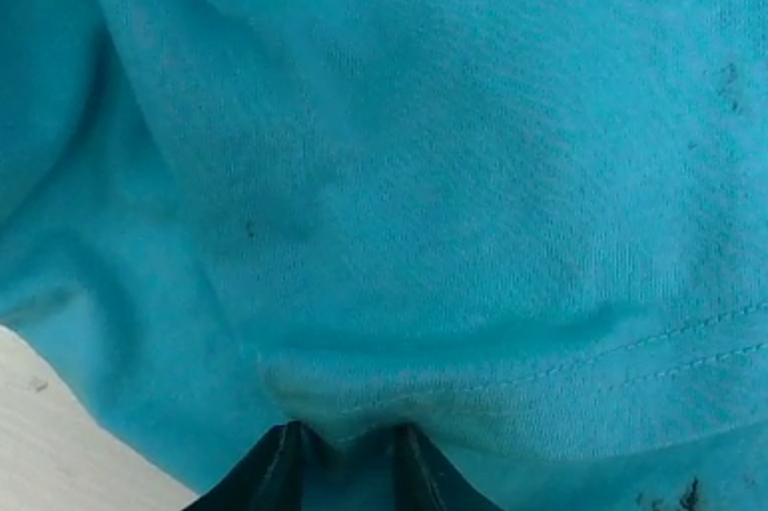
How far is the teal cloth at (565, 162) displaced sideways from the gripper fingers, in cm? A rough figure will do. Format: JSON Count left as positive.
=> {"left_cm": -4}
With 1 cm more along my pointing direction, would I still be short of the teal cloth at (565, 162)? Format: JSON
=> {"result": true}
